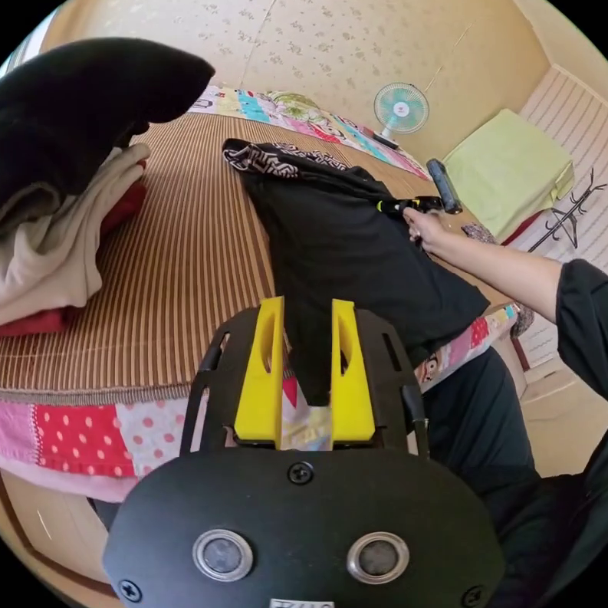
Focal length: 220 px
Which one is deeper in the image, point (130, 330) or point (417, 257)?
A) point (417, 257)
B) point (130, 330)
A) point (417, 257)

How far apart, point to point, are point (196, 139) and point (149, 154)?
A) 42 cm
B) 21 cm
B) 21 cm

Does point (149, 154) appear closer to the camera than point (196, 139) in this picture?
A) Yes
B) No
A) Yes

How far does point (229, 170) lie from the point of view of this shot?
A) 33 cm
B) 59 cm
A) 33 cm

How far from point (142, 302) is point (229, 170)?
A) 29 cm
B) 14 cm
A) 29 cm

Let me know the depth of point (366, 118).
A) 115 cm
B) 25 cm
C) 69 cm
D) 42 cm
A) 115 cm

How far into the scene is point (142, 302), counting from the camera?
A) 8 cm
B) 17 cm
B) 17 cm

